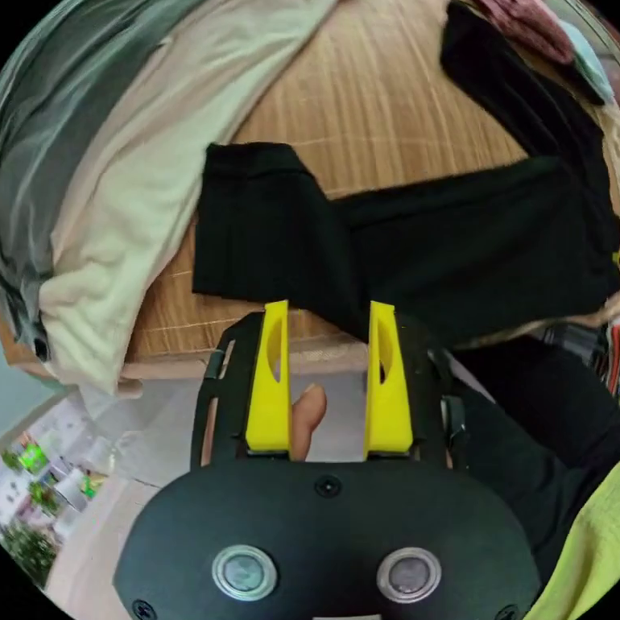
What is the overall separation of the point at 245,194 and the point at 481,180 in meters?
0.338

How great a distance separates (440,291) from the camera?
277mm

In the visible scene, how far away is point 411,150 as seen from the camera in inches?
9.46

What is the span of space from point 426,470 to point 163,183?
35.5cm

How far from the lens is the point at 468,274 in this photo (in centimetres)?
27.1

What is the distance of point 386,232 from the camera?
0.260 metres

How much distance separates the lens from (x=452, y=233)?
0.855 feet

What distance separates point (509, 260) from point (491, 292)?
2.55 inches

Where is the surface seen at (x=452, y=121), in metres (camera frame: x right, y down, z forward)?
(0.208, -0.285, 0.224)

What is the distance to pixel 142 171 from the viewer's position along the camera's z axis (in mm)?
225

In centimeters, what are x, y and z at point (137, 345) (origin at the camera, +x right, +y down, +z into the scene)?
(-27.5, 5.5, 29.9)

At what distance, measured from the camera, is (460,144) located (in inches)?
9.17

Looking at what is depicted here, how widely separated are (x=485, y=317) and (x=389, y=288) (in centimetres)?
17.0

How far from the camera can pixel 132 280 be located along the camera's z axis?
251 millimetres

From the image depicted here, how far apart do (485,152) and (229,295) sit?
437 millimetres

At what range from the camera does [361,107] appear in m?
0.228

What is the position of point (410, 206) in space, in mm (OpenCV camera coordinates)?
(127, -133, 254)

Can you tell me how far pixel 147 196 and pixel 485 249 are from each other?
0.476 metres
